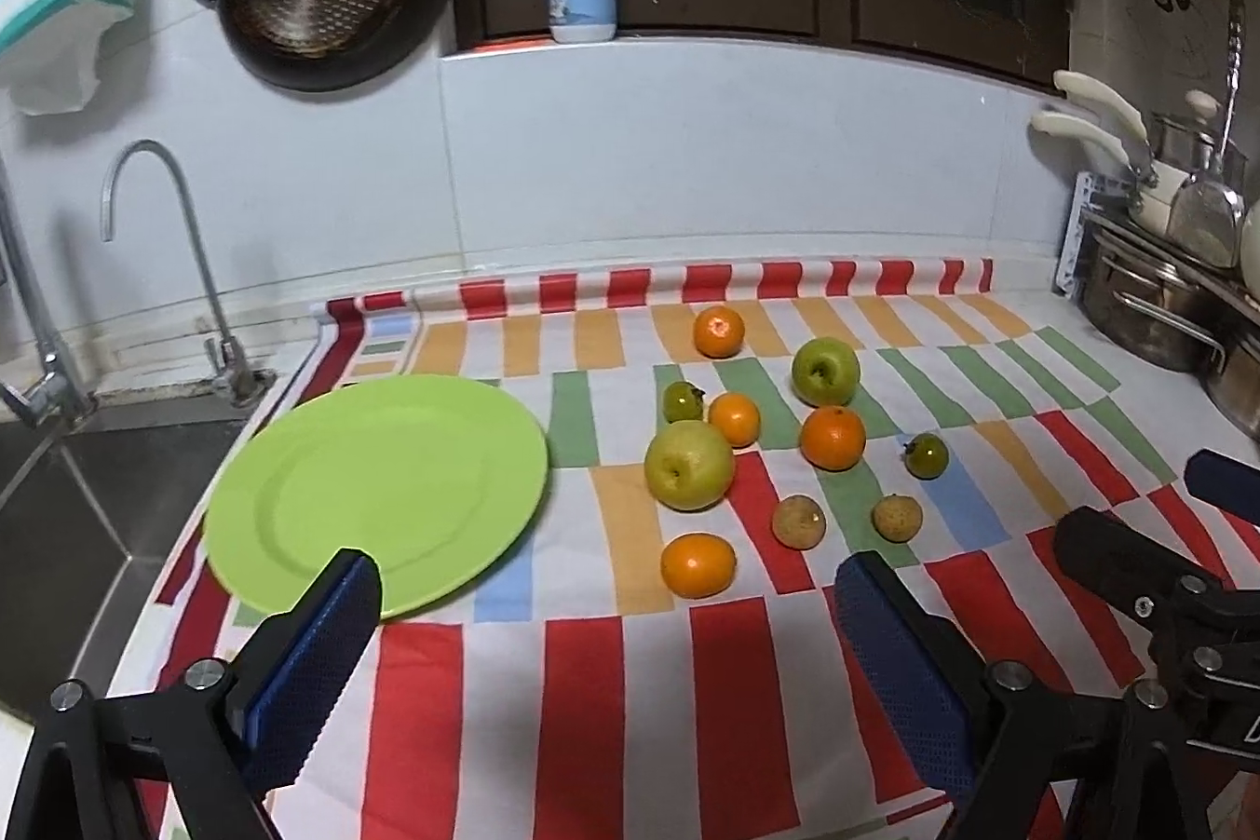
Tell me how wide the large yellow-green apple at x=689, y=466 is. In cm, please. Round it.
roughly 5 centimetres
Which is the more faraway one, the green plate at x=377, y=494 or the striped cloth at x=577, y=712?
the green plate
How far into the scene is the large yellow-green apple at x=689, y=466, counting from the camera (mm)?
roughly 293 millimetres
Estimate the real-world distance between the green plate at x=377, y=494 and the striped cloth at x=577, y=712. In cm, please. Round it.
roughly 19 centimetres
